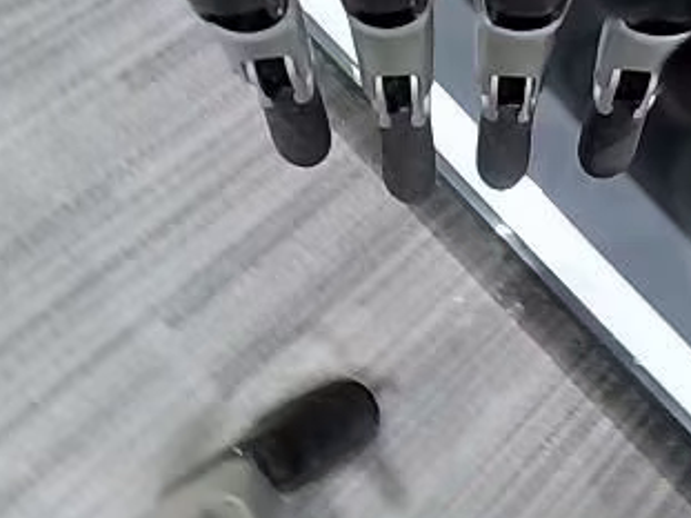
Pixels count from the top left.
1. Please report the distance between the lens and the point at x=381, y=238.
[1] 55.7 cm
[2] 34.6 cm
1
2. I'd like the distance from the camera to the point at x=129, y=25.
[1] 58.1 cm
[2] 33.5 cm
1
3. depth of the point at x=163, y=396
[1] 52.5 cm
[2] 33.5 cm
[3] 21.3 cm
1
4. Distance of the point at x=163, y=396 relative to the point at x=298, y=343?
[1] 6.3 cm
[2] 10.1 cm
2
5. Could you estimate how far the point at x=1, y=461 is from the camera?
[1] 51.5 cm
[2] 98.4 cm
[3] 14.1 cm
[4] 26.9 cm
1
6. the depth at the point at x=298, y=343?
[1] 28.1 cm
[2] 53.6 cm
2
